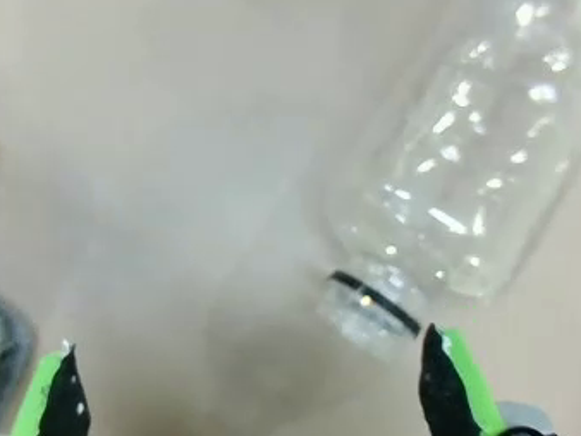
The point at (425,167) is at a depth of 11.2 inches.
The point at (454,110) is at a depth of 11.4 inches.
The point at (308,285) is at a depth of 10.7 inches.
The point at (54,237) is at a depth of 10.0 inches.
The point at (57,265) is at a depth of 9.9 inches.
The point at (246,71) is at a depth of 10.7 inches.
